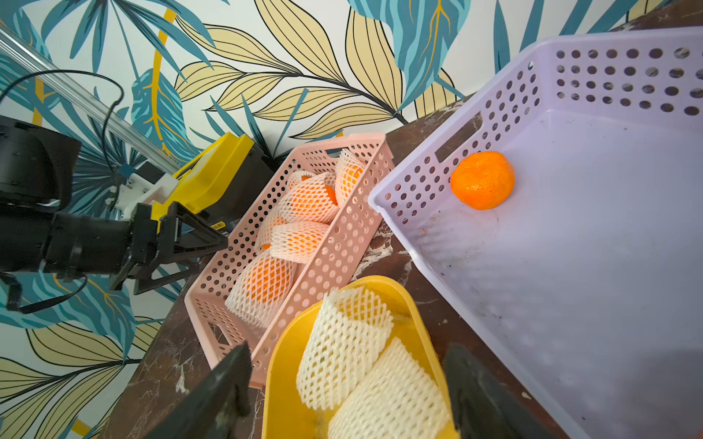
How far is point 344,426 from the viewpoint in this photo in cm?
20.6

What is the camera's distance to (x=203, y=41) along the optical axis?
48.1cm

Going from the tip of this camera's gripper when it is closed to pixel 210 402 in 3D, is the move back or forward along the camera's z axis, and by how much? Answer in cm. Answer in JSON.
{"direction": "back", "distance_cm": 2.6}

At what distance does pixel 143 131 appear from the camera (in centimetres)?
69.4

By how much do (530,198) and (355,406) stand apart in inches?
10.14

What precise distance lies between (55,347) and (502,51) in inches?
39.61

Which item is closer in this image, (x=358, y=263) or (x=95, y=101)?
(x=358, y=263)

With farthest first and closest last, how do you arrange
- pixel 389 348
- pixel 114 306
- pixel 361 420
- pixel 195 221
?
1. pixel 114 306
2. pixel 195 221
3. pixel 389 348
4. pixel 361 420

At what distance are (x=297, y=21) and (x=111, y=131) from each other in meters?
0.61

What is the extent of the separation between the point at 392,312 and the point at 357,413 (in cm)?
8.9

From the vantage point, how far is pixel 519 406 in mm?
64

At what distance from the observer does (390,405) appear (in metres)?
0.20

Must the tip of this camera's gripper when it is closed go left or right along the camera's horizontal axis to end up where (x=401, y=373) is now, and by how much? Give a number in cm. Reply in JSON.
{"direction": "right", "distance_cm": 4.6}

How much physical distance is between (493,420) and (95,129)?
0.94 metres

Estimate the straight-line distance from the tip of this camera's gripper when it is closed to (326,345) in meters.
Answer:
0.14

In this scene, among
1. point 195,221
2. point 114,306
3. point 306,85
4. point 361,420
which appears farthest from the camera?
point 114,306

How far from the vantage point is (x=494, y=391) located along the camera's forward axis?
0.07 meters

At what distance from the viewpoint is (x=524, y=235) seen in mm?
244

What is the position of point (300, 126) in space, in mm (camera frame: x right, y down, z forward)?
(-106, -197, 578)

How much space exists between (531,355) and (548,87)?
280mm

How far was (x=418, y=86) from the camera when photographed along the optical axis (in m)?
0.46

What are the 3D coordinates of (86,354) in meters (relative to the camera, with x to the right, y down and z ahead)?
(-0.577, 0.287, 0.549)

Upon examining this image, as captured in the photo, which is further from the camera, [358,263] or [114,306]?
[114,306]

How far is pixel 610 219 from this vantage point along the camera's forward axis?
212 mm

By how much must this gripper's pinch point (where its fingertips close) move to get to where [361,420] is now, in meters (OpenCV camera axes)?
(0.013, 0.103, 0.103)

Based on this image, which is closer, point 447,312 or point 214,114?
point 447,312

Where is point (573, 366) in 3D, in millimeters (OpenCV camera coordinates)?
(164, 100, 176)
